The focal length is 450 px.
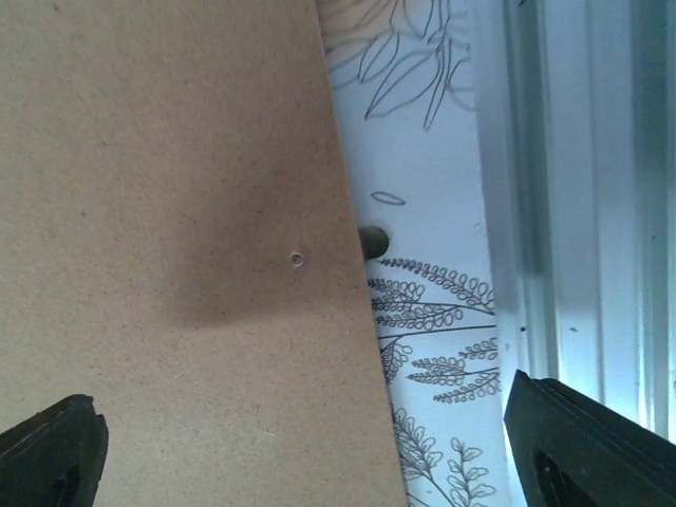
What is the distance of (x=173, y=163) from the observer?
0.342ft

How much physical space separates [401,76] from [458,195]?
27 mm

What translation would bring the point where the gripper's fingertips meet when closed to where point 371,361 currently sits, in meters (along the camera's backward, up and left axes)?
(-0.014, 0.009, -0.015)

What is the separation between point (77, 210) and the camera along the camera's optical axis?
11.0cm

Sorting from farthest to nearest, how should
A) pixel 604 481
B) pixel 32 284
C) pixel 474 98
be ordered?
pixel 32 284
pixel 474 98
pixel 604 481

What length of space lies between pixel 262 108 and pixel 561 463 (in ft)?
0.295

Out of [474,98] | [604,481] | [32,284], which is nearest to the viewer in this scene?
[604,481]

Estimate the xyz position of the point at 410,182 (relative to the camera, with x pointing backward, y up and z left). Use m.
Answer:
(-0.099, 0.015, -0.015)

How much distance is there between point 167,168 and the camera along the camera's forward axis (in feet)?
0.344

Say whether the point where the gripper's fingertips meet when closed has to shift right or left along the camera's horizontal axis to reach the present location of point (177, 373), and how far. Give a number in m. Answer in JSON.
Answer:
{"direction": "left", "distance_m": 0.036}

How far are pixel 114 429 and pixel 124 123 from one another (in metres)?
0.086

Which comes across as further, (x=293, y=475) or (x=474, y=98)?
(x=293, y=475)

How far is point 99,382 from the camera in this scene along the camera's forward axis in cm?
12.2

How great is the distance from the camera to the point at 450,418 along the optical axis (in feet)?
0.361

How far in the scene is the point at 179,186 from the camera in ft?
0.346

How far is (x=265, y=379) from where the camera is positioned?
0.375 feet

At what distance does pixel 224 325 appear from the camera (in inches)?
4.43

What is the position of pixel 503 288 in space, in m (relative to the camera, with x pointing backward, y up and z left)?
(-0.105, -0.008, -0.037)

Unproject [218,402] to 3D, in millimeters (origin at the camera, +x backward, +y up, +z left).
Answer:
(-118, -40, 32)

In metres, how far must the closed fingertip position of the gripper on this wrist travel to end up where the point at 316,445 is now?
0.026

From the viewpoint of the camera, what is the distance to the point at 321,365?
4.37 inches

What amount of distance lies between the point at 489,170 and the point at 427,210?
15 millimetres

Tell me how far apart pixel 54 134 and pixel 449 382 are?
0.113 m

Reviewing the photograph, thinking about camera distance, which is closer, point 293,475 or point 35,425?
point 35,425

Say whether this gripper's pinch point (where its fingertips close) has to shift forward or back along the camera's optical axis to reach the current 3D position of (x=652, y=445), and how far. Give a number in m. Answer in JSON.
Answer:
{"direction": "back", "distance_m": 0.030}

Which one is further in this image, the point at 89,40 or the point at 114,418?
the point at 114,418
